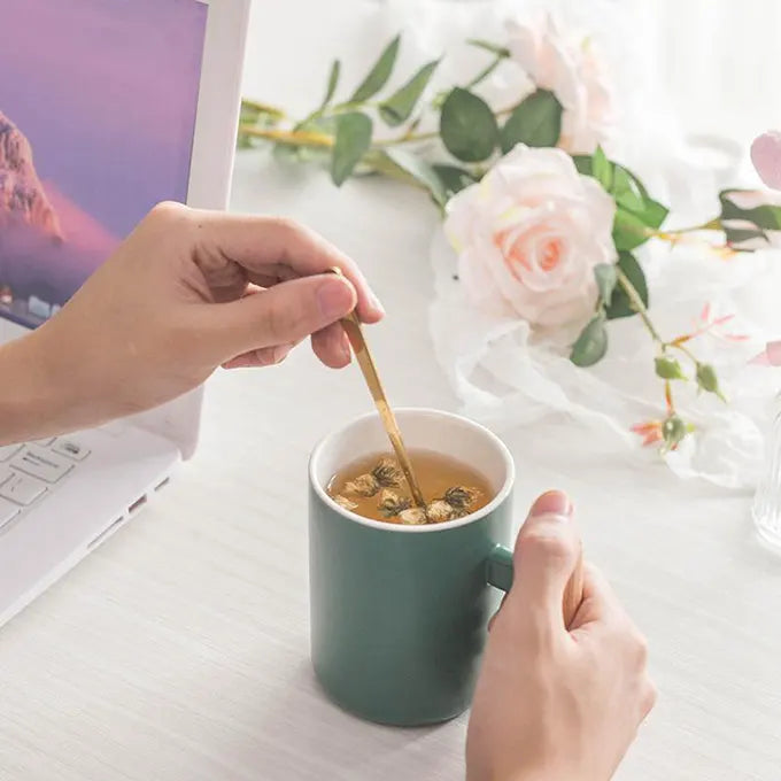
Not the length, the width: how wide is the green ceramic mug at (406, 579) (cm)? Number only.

7.9

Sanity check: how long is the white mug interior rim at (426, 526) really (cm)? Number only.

8.3

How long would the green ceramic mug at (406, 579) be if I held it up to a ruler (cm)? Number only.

12.6

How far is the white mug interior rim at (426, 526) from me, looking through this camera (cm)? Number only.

76.0

